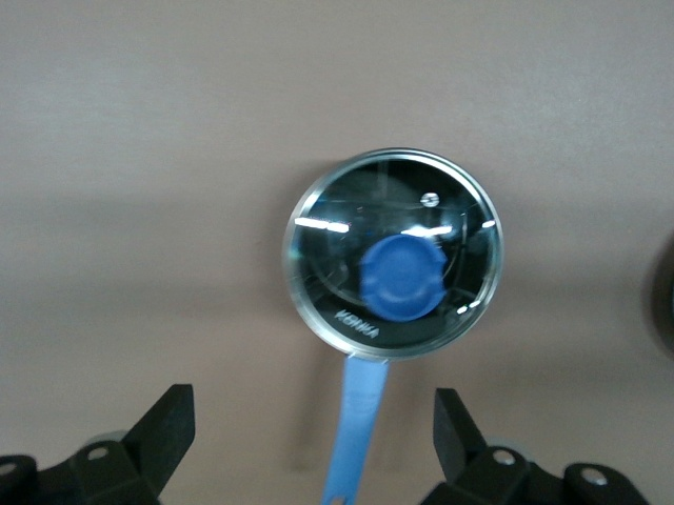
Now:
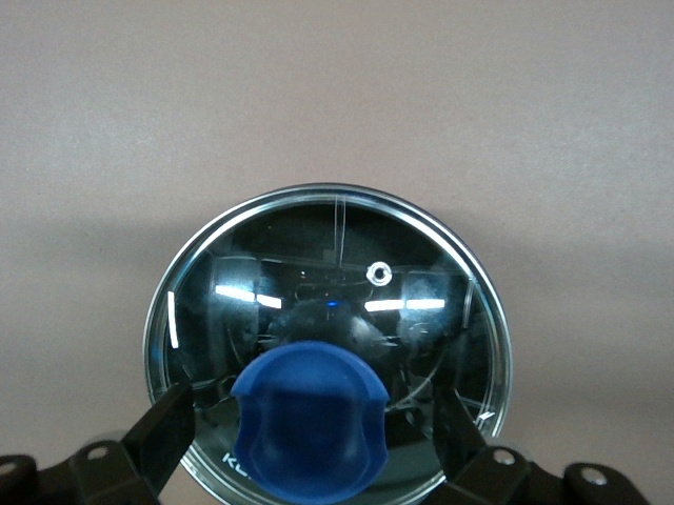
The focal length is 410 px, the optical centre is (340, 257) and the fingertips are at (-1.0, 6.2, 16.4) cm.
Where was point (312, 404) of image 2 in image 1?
[405, 267]
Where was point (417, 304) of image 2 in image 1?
[450, 218]
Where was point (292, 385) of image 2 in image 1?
[395, 257]
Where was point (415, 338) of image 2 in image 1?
[449, 237]
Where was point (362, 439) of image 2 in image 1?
[429, 285]
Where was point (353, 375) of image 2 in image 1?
[426, 250]
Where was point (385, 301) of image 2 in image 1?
[431, 217]
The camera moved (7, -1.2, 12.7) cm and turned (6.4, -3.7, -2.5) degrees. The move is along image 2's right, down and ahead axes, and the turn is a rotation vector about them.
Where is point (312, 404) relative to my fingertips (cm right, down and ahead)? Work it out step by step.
In image 1: (405, 267)
Lens distortion: small
Without the rotation = (405, 267) rotated by (-6.4, 3.7, 2.5) degrees = (432, 317)
Parallax in x = 432 - 312 = 120 px
Pixels from centre = 432 - 340 = 92 px
Depth = (focal length * move right - pixels from centre * move ahead) / parallax = (410 * 7 - 92 * 12.7) / 120 = (2870 - 1168.4) / 120 = 1701.6 / 120 = 14.2 cm
Right of the camera = (x - centre x) * depth / focal length = (312 - 340) * 14.2 / 410 = -1.0 cm
Down from the camera = (y - centre y) * depth / focal length = (404 - 257) * 14.2 / 410 = 5.1 cm
Offset = (right, down, depth) - fingertips = (-1.0, 5.1, 14.2) - (-1.0, 6.2, 16.4) = (0.0, -1.1, -2.2) cm
Between the fingers? maybe
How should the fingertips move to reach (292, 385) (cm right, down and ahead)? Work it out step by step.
In image 1: (395, 257)
Lens distortion: small
Without the rotation = (395, 257) rotated by (-6.4, 3.7, 2.5) degrees = (422, 306)
Parallax in x = 422 - 292 = 130 px
Pixels from centre = 422 - 340 = 82 px
Depth = (focal length * move right - pixels from centre * move ahead) / parallax = (410 * 7 - 82 * 12.7) / 130 = (2870 - 1041.4) / 130 = 1828.6 / 130 = 14.1 cm
Right of the camera = (x - centre x) * depth / focal length = (292 - 340) * 14.1 / 410 = -1.7 cm
Down from the camera = (y - centre y) * depth / focal length = (385 - 257) * 14.1 / 410 = 4.4 cm
Offset = (right, down, depth) - fingertips = (-1.7, 4.4, 14.1) - (-1.0, 6.2, 16.4) = (-0.7, -1.8, -2.3) cm
Between the fingers? no
